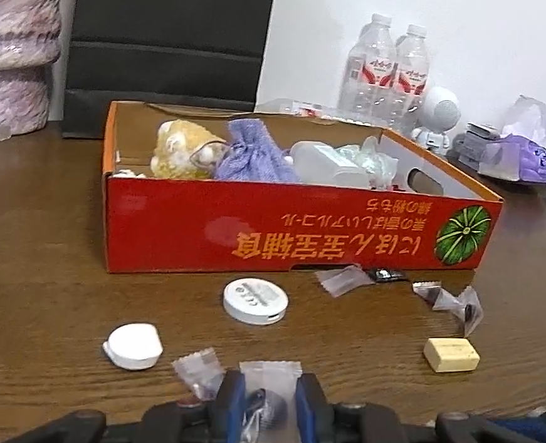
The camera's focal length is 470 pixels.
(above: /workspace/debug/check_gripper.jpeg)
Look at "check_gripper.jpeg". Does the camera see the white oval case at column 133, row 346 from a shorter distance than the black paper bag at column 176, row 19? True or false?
True

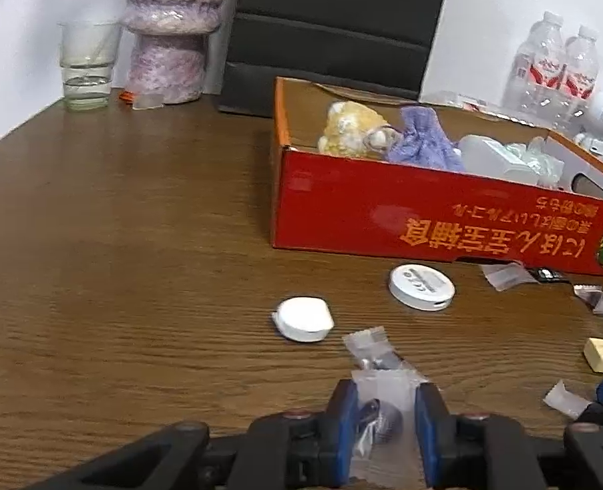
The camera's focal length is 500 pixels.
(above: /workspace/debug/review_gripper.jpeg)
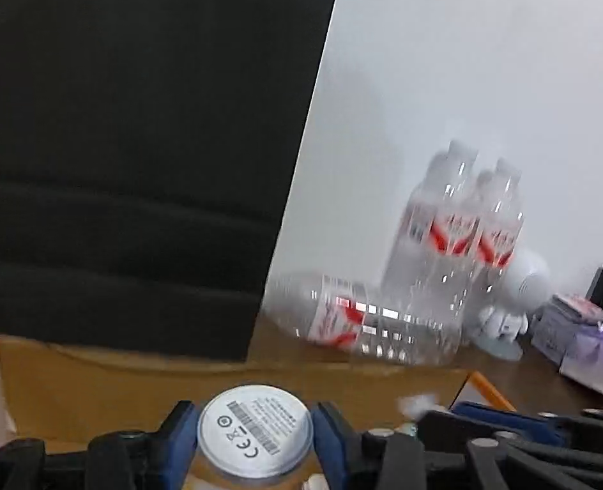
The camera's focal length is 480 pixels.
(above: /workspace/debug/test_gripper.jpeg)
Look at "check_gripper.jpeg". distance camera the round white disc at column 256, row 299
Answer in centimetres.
It's roughly 29 centimeters from the lens.

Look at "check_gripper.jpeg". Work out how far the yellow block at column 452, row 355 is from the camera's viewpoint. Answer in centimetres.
Close to 27 centimeters.

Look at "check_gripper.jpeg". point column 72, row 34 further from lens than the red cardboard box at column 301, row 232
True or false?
True

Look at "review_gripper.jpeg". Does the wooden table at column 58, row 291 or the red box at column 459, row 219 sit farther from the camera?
It would be the red box.

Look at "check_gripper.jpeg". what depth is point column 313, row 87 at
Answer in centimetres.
It's 76 centimeters away.

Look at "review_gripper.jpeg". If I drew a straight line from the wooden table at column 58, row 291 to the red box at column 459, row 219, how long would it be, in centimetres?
It's about 26 centimeters.

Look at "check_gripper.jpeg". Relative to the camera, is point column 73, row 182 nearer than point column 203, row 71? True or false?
True

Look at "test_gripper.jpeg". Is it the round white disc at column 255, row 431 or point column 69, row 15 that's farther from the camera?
Point column 69, row 15 is deeper.

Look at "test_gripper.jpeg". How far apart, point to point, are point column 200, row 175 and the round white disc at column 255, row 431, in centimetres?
Just about 24 centimeters.

